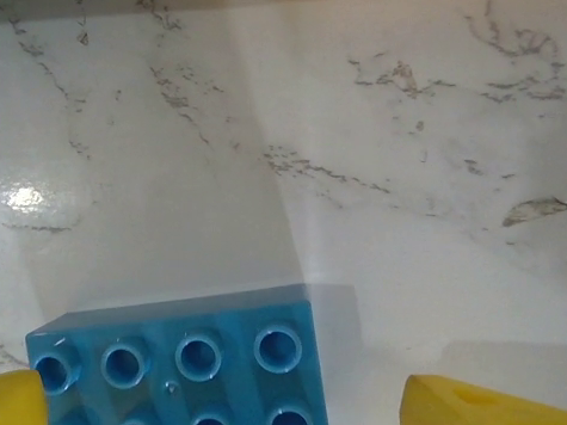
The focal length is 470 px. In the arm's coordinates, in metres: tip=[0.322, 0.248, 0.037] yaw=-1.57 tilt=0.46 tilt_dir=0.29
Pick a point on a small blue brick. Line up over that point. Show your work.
Small blue brick: at (214, 376)
Spot straight below the gripper: (227, 388)
Offset right in the image ≈ -0.003 m
Offset up in the image ≈ 0.002 m
Image right, in the arm's axes = (cos(yaw), sin(yaw)) = (cos(-1.57), sin(-1.57)) = (0.001, -1.000)
Image up, in the arm's axes = (-sin(yaw), cos(yaw)) = (1.000, 0.001)
Move = offset right × image right + offset up × image up = -0.003 × (0.001, -1.000) + 0.002 × (1.000, 0.001) = (0.002, 0.003) m
New position = tip + move = (0.322, 0.248) + (0.002, 0.003) = (0.324, 0.251) m
Distance to move = √(0.002² + 0.003²) = 0.004 m
Lined up to begin with (within 0.02 m)? 0.004 < 0.02, so yes
